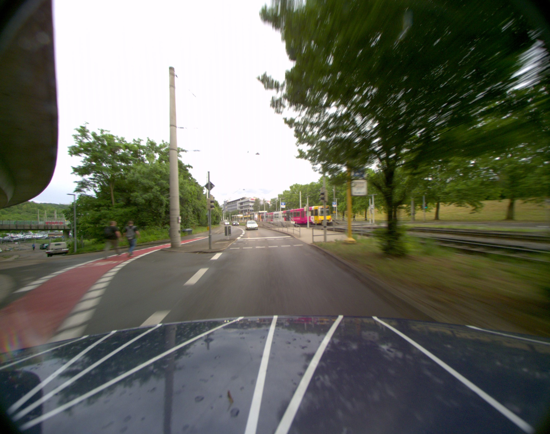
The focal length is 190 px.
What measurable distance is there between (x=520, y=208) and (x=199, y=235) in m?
53.1

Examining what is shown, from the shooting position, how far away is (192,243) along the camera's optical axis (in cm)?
1556

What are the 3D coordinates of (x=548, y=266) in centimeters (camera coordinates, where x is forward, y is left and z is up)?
(582, -822, -141)

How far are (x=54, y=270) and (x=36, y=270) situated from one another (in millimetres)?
1210

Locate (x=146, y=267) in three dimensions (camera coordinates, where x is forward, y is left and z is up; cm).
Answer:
(757, 508, -188)

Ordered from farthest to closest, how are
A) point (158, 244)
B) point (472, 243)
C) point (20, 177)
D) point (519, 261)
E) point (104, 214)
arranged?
point (20, 177)
point (104, 214)
point (158, 244)
point (472, 243)
point (519, 261)

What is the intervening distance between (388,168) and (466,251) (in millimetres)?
6021

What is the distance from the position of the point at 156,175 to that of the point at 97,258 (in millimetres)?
13676

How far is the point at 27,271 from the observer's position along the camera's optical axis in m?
8.00

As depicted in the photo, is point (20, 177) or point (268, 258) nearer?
point (268, 258)

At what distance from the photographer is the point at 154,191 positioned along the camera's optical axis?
19.3m

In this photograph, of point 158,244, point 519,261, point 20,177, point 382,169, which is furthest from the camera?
point 20,177

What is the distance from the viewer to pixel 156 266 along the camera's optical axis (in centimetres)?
755

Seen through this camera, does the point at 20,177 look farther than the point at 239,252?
Yes

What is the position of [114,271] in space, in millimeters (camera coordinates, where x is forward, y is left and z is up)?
(7130, 5969, -1923)

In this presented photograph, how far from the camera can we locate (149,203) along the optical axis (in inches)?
830

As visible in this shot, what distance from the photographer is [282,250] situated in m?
10.0

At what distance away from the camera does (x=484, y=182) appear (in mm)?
25831

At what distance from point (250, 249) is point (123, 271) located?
5.67 meters

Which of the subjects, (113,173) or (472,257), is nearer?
(472,257)

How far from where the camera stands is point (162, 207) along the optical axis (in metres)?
20.6

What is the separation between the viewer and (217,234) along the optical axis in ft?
78.1

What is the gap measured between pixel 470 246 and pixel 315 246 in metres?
6.76
